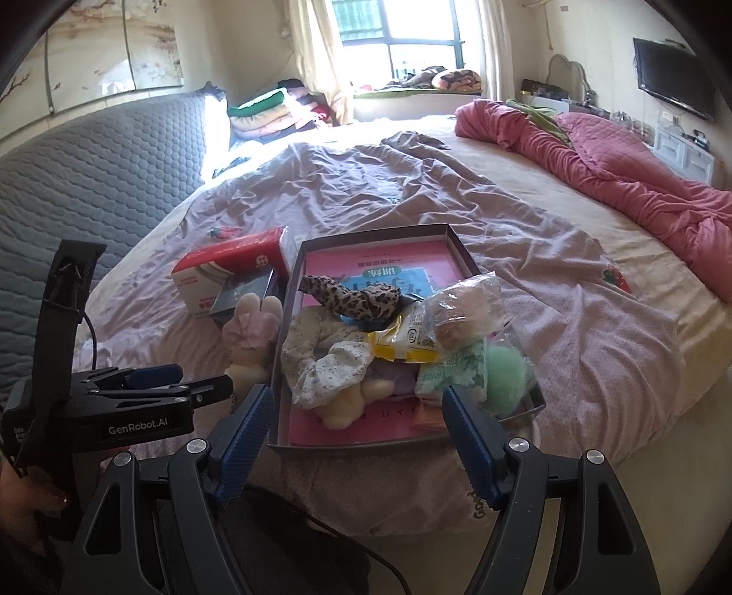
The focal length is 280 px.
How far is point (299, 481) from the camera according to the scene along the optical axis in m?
0.21

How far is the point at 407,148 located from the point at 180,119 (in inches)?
46.08

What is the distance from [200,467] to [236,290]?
0.27m

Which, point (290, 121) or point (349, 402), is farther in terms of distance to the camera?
point (290, 121)

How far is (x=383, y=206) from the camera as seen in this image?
50.6 centimetres

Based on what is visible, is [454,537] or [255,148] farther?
[255,148]

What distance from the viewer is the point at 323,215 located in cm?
55.6

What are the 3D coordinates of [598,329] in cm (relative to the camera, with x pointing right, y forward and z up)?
(28.5, 25.0, -1.9)

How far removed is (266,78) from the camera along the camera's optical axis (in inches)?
73.88

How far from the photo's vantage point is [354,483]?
204mm

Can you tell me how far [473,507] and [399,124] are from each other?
68.36 inches

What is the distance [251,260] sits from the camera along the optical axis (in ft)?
1.09

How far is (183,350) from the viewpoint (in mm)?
329

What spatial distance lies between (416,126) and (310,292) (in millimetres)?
1465

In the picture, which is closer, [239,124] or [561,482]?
[561,482]

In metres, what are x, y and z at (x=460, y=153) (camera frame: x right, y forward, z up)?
(0.338, 0.805, 0.542)

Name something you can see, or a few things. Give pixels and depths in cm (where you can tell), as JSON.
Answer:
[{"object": "tray", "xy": [293, 293]}, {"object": "green puff", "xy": [506, 371], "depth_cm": 20.2}, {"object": "tissue pack", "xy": [453, 373], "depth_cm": 19.8}, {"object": "grey padded headboard", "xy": [92, 179]}, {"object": "pink quilt", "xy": [618, 174]}, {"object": "bagged bun", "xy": [458, 316], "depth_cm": 19.4}]

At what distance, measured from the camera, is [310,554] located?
167 millimetres
